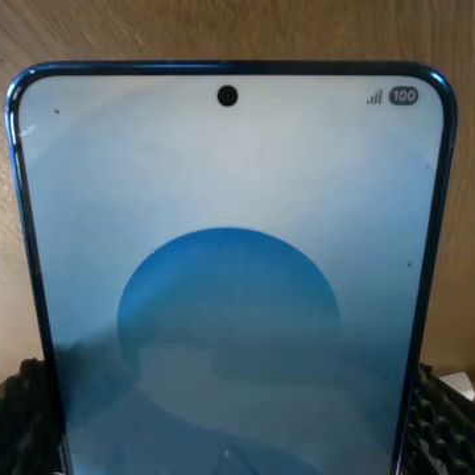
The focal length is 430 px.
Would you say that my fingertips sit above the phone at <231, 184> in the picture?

no

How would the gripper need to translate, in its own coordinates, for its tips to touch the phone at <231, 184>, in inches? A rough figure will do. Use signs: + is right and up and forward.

+0, +2, +0

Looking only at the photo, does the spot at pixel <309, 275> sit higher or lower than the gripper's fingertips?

higher

